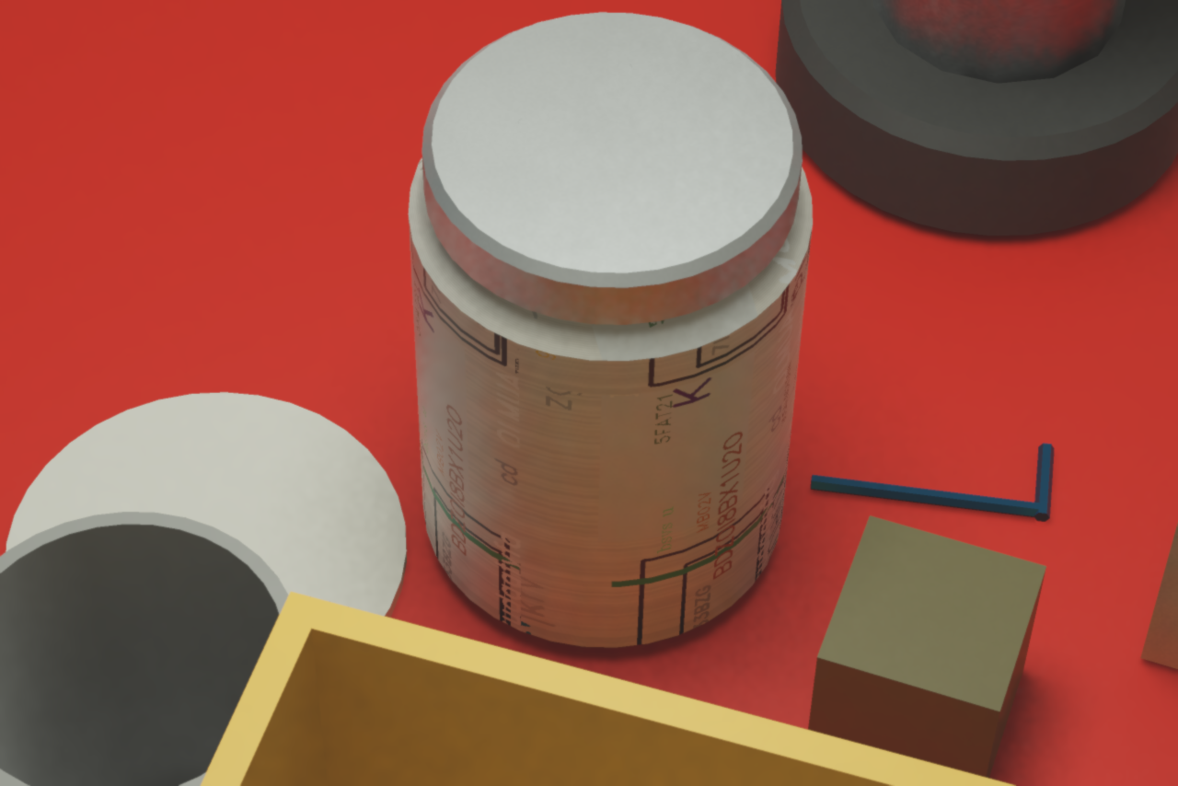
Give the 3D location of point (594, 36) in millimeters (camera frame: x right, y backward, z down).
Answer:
(1, -615, -73)

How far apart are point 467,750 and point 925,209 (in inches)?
9.93

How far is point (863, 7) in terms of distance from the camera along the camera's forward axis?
75.1 cm

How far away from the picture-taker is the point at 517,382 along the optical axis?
59.8 cm

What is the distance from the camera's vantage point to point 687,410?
23.73 inches

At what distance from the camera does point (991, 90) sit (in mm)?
733

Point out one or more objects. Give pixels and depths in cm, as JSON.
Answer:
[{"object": "hex key", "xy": [955, 498], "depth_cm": 69.3}, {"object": "block", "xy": [926, 647], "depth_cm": 62.3}]

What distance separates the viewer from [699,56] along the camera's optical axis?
2.006ft

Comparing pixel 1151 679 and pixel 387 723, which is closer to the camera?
pixel 387 723

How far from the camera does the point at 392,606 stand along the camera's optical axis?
67.3 cm

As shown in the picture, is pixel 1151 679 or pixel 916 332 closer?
pixel 1151 679

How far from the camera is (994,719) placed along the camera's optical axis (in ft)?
2.022

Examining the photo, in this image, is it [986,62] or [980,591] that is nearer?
[980,591]

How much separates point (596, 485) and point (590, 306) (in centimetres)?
5.3

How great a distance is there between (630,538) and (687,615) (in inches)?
1.43

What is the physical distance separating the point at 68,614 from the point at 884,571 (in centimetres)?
17.2

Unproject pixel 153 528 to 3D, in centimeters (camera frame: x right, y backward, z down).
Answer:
(-8.4, -58.0, 2.6)

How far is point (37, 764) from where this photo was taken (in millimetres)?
605
